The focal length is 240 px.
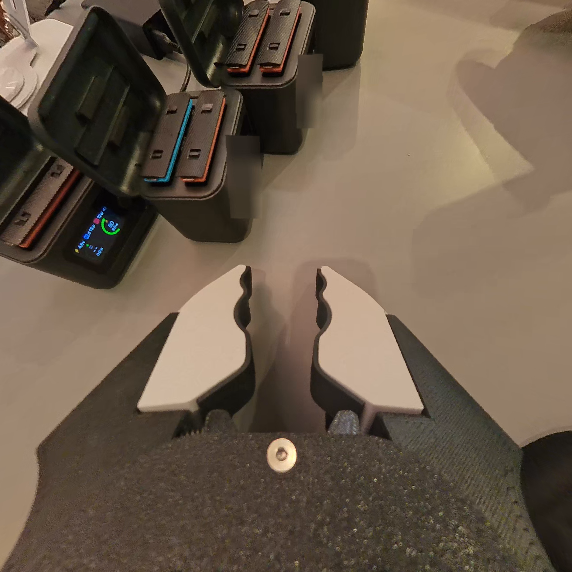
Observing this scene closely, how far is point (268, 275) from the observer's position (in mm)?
156

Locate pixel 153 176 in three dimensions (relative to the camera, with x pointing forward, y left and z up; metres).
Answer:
(0.119, 0.065, 0.053)

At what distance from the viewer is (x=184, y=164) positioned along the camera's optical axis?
0.389ft

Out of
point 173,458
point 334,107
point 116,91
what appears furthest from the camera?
point 334,107

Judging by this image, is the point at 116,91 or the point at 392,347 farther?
the point at 116,91

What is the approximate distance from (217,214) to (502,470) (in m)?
0.139

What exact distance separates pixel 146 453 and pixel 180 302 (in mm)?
116

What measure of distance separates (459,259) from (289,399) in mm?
124

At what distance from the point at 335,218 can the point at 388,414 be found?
126mm

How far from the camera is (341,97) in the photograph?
0.633 feet

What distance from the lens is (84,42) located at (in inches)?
4.18

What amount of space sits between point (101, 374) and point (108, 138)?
134mm

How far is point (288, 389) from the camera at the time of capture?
0.133 m

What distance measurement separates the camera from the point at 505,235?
141 mm

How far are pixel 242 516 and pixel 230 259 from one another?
13.8 cm

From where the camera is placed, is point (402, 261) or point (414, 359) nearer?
point (414, 359)

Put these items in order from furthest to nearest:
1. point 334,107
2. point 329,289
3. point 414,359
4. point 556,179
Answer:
point 334,107 → point 556,179 → point 329,289 → point 414,359

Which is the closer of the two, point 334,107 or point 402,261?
point 402,261

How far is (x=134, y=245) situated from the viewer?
0.169 meters

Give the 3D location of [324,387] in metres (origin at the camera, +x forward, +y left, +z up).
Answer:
(0.071, -0.011, -0.029)

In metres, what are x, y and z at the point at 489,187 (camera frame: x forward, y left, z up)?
(0.152, -0.126, 0.061)

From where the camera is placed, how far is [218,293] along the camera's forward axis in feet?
0.335

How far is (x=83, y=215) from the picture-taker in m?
0.134
